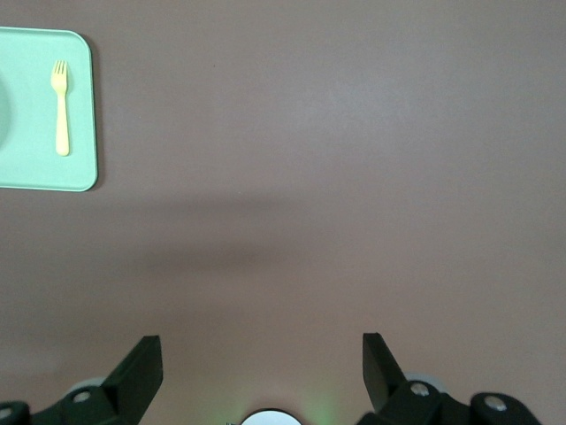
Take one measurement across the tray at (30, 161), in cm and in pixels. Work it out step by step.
Actual size ~ 26.6 cm
Opposite edges: (48, 30), (48, 189)
Apparent size = 189 - 30 = 159 px
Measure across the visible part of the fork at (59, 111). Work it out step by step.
Actual size ~ 15.7 cm
Opposite edges: (58, 60), (61, 155)
Apparent size = sqrt((61 - 58)**2 + (155 - 60)**2) = 95 px
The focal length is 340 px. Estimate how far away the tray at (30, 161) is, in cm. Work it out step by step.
Depth = focal length * actual size / apparent size = 340 * 26.6 / 159 = 56.9 cm
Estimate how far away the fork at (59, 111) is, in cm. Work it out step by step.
Depth = focal length * actual size / apparent size = 340 * 15.7 / 95 = 56.2 cm
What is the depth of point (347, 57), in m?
0.556
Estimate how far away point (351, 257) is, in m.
0.626
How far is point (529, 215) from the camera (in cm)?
59.9
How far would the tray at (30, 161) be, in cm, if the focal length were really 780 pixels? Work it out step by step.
Depth = focal length * actual size / apparent size = 780 * 26.6 / 159 = 130.5 cm
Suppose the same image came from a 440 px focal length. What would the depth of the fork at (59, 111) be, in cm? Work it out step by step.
Depth = focal length * actual size / apparent size = 440 * 15.7 / 95 = 72.7 cm
